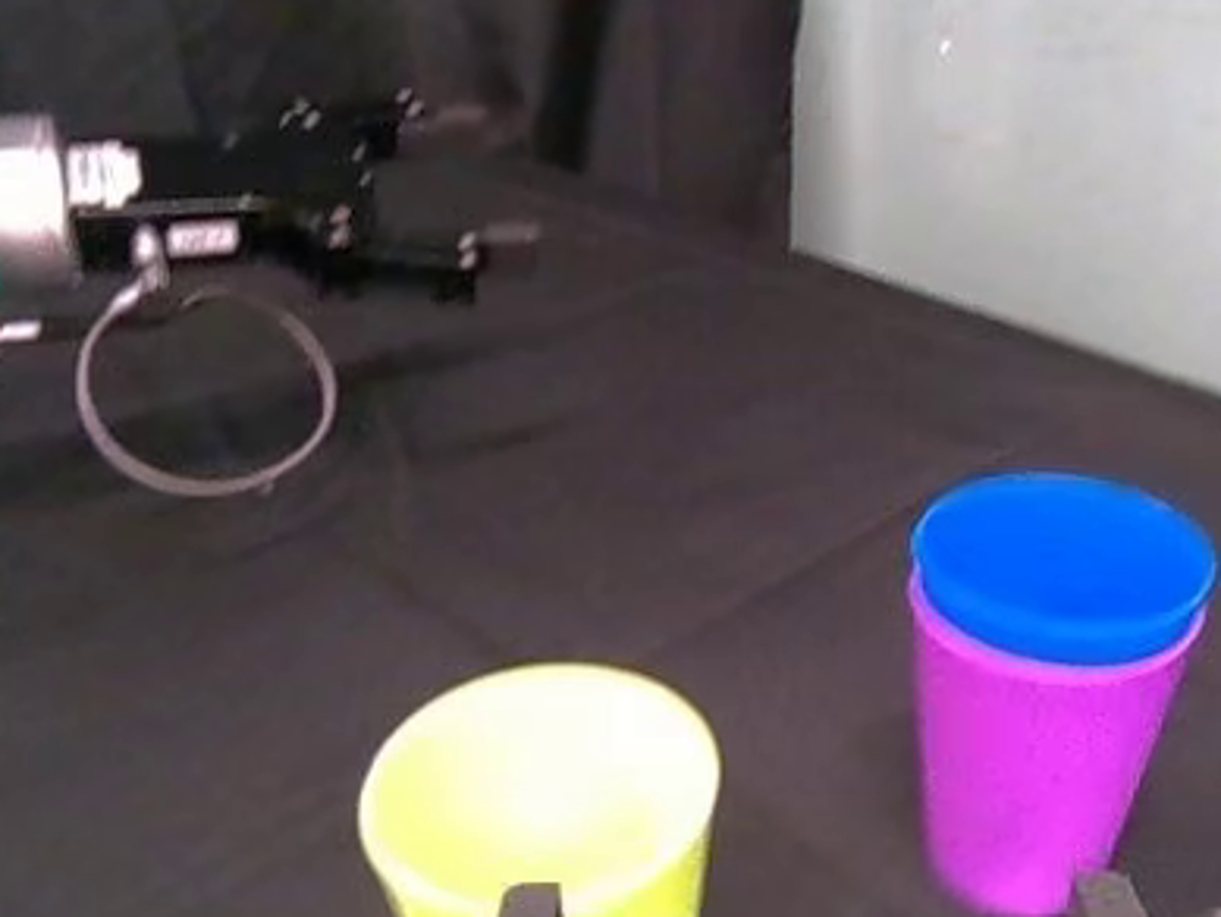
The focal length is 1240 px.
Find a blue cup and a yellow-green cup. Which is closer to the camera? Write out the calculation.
Blue cup: at (1068, 563), depth ≈ 30.4 cm
Yellow-green cup: at (544, 858), depth ≈ 25.6 cm
Comparison: 25.6 < 30.4
Closer to the camera: yellow-green cup
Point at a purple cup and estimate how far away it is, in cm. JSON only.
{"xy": [1040, 764], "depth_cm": 26.4}
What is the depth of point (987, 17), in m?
0.89
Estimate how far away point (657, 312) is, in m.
0.65
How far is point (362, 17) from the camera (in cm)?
84.7
